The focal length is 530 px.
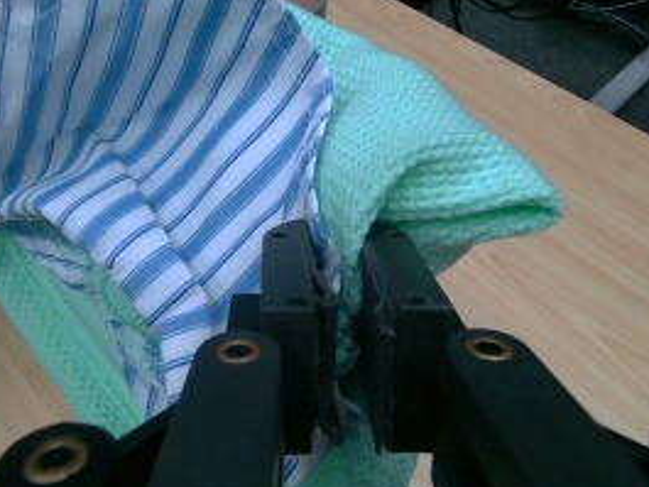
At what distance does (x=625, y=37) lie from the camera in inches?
65.43

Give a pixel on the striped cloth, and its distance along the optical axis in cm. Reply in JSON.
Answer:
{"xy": [162, 118], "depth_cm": 14.3}

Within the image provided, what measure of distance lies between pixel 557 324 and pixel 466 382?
28.2 cm

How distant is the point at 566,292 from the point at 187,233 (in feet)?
0.904

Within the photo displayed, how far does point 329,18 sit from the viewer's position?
47.1 cm

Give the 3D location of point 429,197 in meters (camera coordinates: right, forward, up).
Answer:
(0.019, 0.097, 0.008)

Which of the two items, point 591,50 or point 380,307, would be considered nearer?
point 380,307

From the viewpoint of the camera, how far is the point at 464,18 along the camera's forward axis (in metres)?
1.662

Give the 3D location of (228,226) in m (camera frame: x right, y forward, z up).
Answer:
(-0.022, 0.121, 0.004)

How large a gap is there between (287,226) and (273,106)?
42 millimetres

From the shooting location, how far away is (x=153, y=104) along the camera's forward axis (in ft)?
0.468

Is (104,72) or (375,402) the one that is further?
(104,72)

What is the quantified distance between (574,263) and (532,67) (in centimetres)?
139.0

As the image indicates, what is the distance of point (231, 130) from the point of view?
13.4 centimetres

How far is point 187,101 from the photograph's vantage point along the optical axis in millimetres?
137

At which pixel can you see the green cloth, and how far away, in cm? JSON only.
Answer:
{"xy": [432, 143], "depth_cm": 9.6}

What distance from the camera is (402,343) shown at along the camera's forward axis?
7.5 centimetres

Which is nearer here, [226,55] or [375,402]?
[375,402]

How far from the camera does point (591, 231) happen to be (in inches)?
14.21
